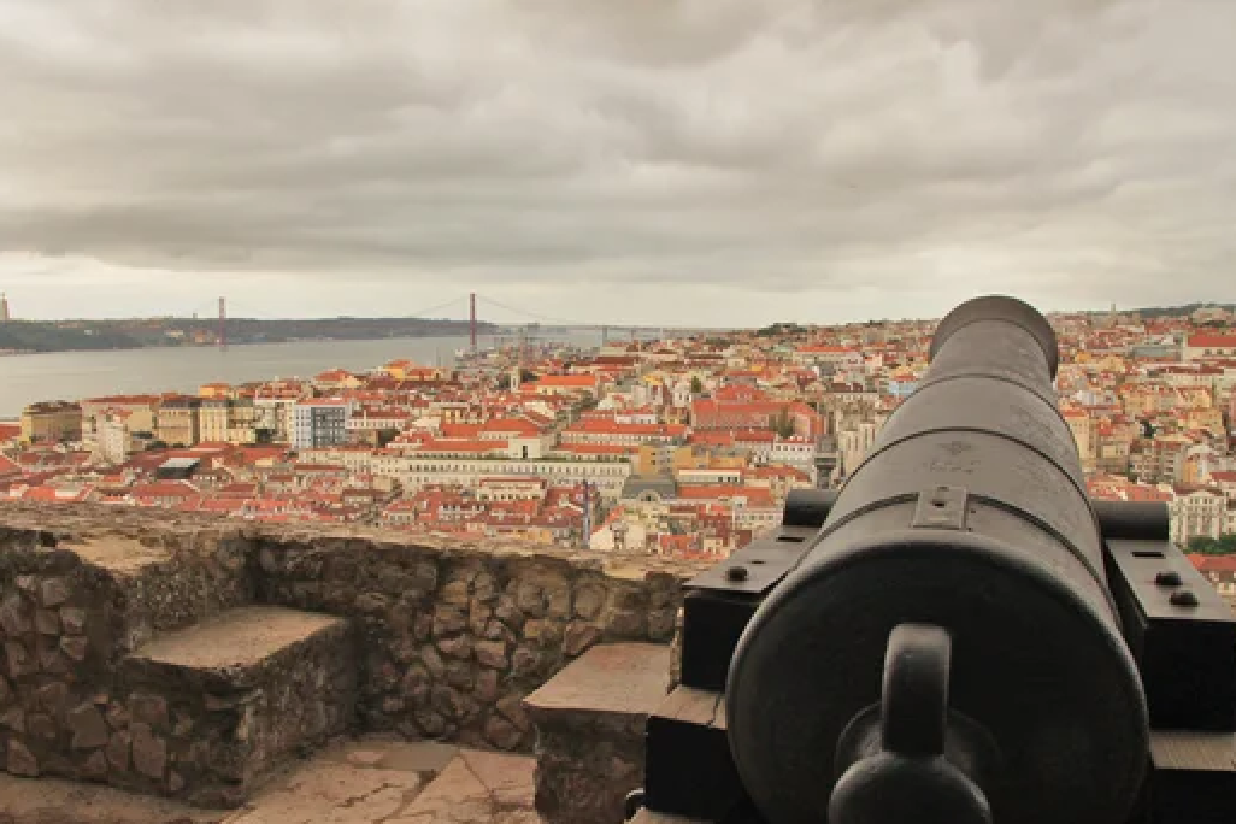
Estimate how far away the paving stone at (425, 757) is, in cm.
361.9
